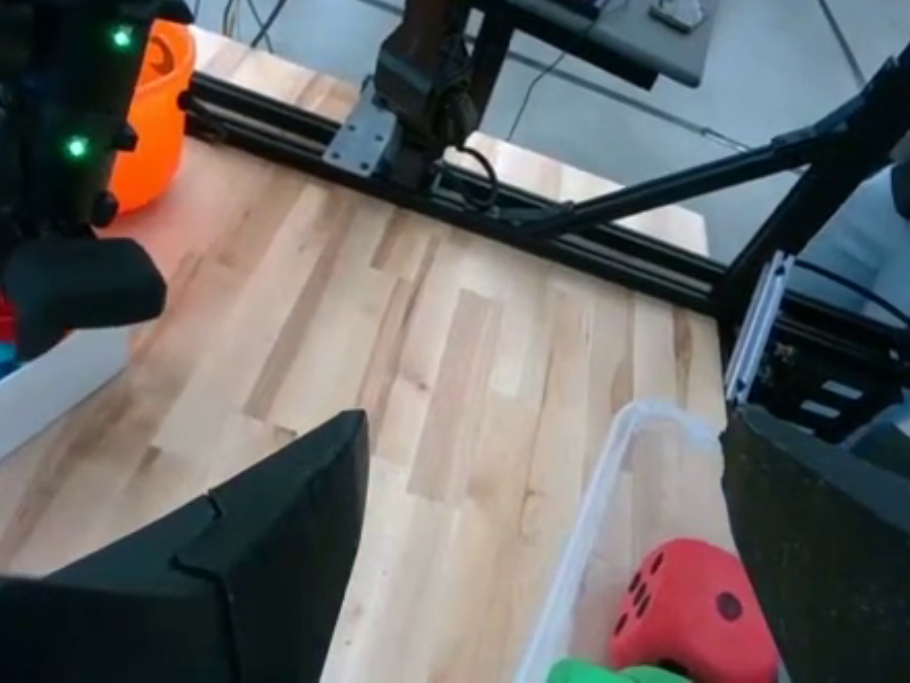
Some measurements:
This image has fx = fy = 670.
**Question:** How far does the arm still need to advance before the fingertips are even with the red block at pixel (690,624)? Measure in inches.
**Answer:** It's 7.9 in.

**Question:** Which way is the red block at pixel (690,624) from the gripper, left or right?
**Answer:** Pretty sure it's right.

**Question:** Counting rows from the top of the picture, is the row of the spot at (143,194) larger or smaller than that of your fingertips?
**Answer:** The row number is smaller for the spot at (143,194).

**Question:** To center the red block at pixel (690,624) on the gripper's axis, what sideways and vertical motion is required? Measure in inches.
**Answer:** It's 4.2 in to the right and 9.4 in down.

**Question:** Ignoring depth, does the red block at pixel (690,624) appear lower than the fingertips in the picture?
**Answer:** Yes.

